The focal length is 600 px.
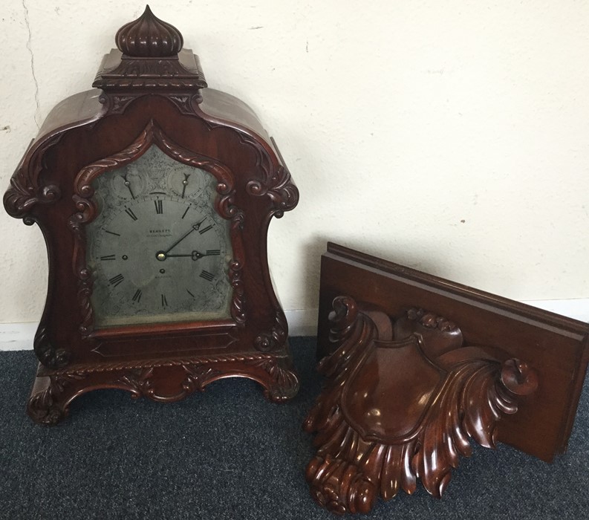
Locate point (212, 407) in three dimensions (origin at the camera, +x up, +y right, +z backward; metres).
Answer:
(-0.32, -0.17, -1.28)

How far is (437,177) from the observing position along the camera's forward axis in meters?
1.36

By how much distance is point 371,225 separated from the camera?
1414mm

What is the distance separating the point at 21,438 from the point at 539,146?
1.26 meters

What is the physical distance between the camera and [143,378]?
1208mm

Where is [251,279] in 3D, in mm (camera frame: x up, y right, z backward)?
(-39, -84, -1175)

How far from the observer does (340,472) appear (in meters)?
1.06

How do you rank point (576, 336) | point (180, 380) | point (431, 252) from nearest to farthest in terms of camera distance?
point (576, 336) < point (180, 380) < point (431, 252)

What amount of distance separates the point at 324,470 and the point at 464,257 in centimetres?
66

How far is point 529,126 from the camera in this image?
132 centimetres

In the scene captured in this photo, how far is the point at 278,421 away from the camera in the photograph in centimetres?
125

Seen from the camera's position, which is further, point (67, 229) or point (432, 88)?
point (432, 88)

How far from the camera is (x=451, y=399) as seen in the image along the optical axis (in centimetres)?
109

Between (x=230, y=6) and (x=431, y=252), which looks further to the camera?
(x=431, y=252)

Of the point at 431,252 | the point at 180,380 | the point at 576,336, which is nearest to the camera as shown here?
the point at 576,336

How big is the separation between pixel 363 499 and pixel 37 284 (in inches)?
34.6

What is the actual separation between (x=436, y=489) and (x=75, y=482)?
651mm

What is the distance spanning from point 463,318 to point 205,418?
563 millimetres

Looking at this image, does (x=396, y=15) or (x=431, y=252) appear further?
(x=431, y=252)

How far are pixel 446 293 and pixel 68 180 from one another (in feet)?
2.36

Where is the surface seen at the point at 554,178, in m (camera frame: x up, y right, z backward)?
(0.19, 0.60, -1.39)

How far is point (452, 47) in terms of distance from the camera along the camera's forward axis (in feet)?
4.01

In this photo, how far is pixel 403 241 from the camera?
1.44m
